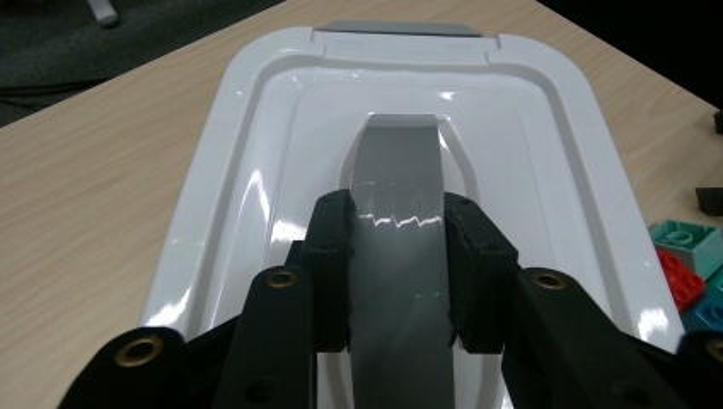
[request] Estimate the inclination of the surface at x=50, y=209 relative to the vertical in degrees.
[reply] 90
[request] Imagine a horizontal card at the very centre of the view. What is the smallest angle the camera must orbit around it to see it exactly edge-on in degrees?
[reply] 61
